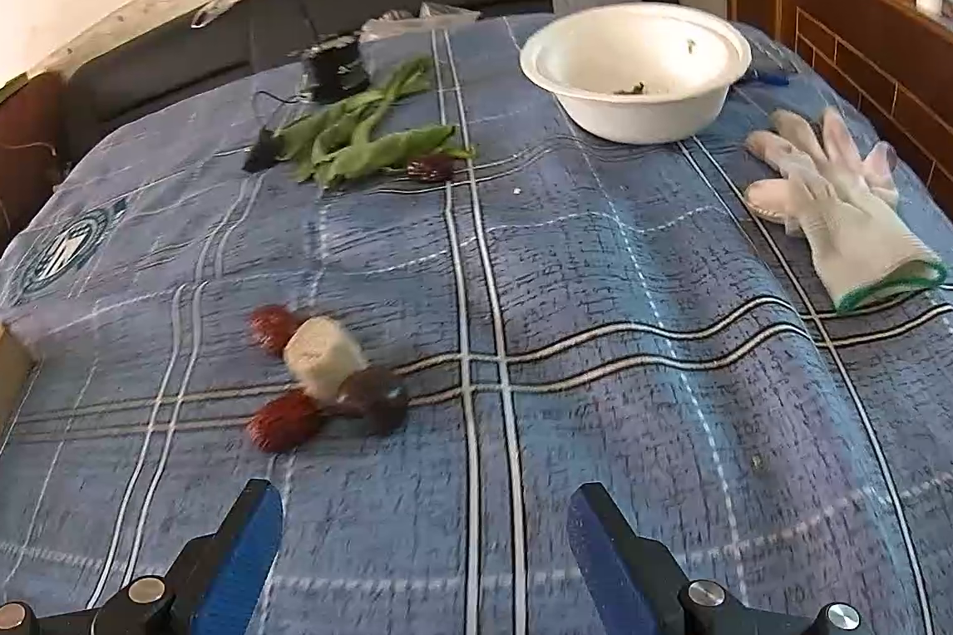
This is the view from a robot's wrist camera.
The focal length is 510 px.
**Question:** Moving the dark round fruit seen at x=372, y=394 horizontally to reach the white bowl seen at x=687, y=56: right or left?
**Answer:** right

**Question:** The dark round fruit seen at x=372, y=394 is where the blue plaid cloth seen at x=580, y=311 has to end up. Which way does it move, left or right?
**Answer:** left

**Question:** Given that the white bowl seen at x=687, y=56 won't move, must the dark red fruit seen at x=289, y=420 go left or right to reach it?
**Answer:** right

